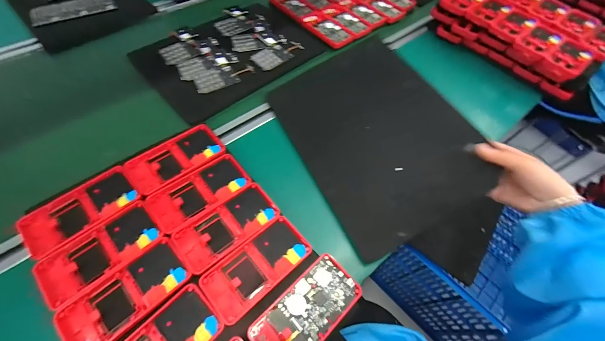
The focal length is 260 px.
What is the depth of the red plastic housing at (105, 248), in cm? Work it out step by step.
Opposite edges: (39, 289), (151, 216)
Physical size ≈ 15.5 cm
Size in the image = √((151 − 39)² + (289 − 216)²) = 134 px
Depth = focal length × physical size / size in the image = 260 × 15.5 / 134 = 30.1 cm
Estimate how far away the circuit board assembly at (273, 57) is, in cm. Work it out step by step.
Opposite edges: (255, 65), (299, 43)
Physical size ≈ 10.6 cm
Size in the image = √((299 − 255)² + (65 − 43)²) = 49 px
Depth = focal length × physical size / size in the image = 260 × 10.6 / 49 = 56.2 cm
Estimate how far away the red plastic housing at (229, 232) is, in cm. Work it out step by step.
Opposite edges: (180, 259), (267, 196)
Physical size ≈ 13.5 cm
Size in the image = √((267 − 180)² + (259 − 196)²) = 107 px
Depth = focal length × physical size / size in the image = 260 × 13.5 / 107 = 32.8 cm
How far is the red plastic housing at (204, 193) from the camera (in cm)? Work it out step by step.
Opposite edges: (152, 220), (242, 167)
Physical size ≈ 14.1 cm
Size in the image = √((242 − 152)² + (220 − 167)²) = 104 px
Depth = focal length × physical size / size in the image = 260 × 14.1 / 104 = 35.2 cm
